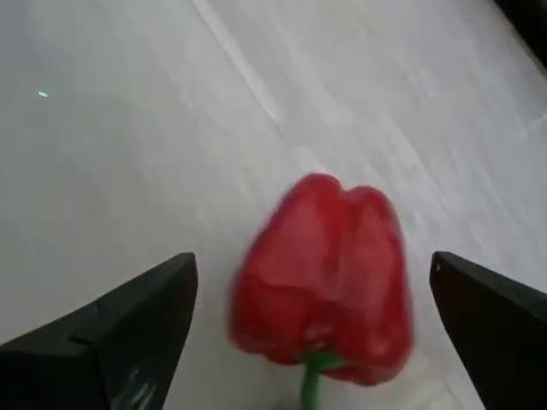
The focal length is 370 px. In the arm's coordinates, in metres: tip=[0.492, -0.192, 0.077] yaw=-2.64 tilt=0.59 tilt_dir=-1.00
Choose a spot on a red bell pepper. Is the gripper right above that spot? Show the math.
Red bell pepper: at (324, 283)
Where the gripper would land: (313, 272)
Offset right in the image ≈ 0.004 m
Offset up in the image ≈ -0.003 m
Image right, in the arm's axes = (cos(yaw), sin(yaw)) = (cos(-2.64), sin(-2.64)) = (-0.877, -0.481)
Image up, in the arm's axes = (-sin(yaw), cos(yaw)) = (0.481, -0.877)
Move = offset right * image right + offset up * image up = 0.004 * (-0.877, -0.481) + (-0.003) * (0.481, -0.877) = (-0.005, 0.001) m
New position = tip + move = (0.492, -0.192) + (-0.005, 0.001) = (0.487, -0.191) m
Distance to move = sqrt((-0.005)^2 + 0.001^2) = 0.005 m
Lined up (within 0.02 m)? 0.005 < 0.02, so yes
